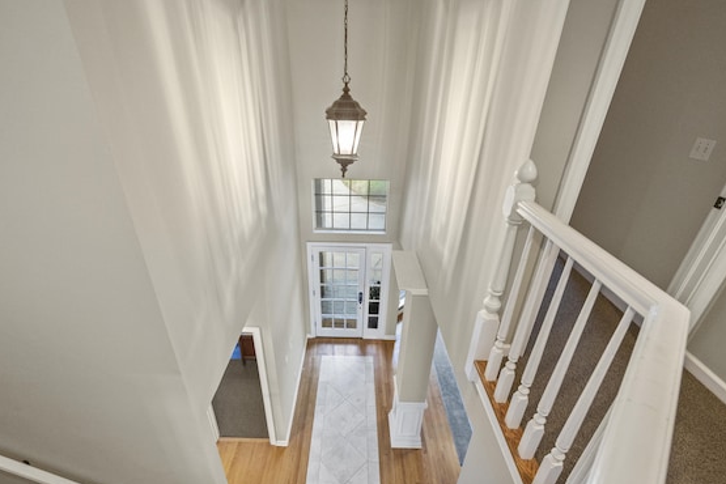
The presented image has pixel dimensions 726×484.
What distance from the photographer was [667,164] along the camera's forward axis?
2.17 meters

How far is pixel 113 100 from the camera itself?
102 centimetres

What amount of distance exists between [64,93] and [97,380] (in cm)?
122

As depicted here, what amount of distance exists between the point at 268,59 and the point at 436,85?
57.4 inches

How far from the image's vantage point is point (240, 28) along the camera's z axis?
84.4 inches

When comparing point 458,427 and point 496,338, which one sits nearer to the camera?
point 496,338

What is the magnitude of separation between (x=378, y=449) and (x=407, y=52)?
467cm

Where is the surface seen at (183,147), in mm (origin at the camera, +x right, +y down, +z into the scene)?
(-794, -415, 1467)

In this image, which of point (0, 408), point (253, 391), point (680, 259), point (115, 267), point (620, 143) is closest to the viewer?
point (115, 267)

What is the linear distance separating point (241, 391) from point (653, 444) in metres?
4.64

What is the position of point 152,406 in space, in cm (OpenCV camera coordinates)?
(-101, 79, 154)

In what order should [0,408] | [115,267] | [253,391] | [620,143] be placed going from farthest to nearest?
[253,391] > [620,143] > [0,408] > [115,267]

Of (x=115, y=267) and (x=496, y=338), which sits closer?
(x=115, y=267)

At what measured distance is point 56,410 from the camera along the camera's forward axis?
4.95 feet

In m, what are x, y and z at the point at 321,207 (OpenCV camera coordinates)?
(-0.63, -0.50, 4.92)

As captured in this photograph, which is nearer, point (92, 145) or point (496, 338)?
point (92, 145)

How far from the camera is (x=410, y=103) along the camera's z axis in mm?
4123

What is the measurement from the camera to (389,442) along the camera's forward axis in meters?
4.02

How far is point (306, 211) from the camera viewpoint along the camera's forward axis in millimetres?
4793

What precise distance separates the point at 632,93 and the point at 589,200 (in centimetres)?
79

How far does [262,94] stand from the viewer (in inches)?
106

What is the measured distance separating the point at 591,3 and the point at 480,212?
949 mm

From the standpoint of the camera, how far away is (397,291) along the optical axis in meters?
5.33
